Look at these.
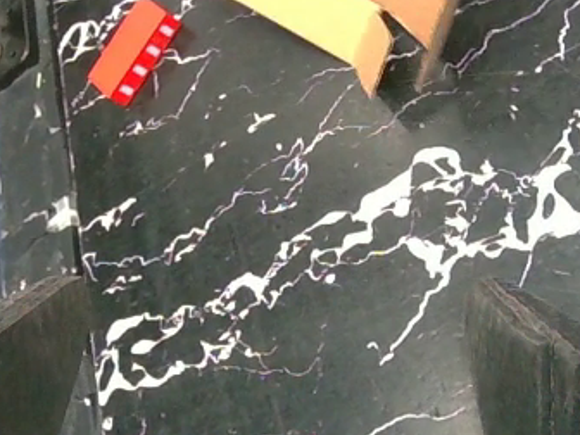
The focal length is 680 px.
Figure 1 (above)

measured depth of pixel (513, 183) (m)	0.259
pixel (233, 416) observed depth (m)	0.303
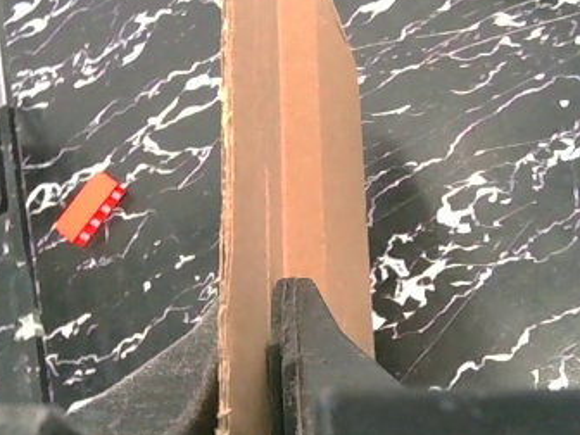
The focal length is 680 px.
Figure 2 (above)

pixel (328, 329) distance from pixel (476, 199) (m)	0.337
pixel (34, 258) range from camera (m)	0.570
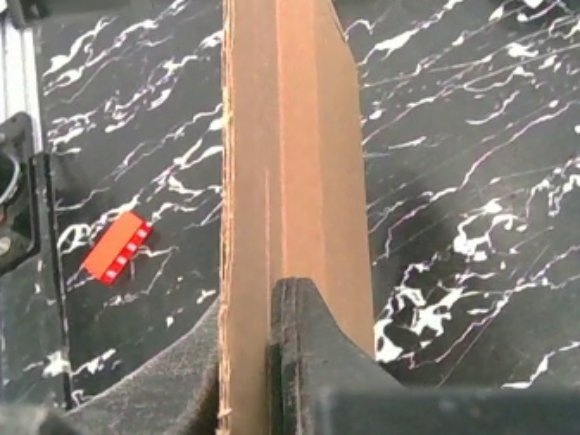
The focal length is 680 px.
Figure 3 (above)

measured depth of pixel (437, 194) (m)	0.452
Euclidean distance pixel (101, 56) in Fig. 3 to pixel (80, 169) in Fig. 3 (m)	0.148
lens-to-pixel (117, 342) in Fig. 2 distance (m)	0.497
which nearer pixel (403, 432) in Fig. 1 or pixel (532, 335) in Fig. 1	pixel (532, 335) in Fig. 1
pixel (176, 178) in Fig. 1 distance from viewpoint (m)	0.359
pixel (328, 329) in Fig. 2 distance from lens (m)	0.109
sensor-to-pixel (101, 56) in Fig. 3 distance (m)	0.729
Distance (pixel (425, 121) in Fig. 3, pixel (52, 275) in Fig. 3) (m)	0.349
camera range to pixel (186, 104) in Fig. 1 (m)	0.369
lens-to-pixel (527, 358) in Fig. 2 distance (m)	0.375
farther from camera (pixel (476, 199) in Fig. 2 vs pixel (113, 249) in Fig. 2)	pixel (113, 249) in Fig. 2
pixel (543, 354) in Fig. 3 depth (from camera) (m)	0.373
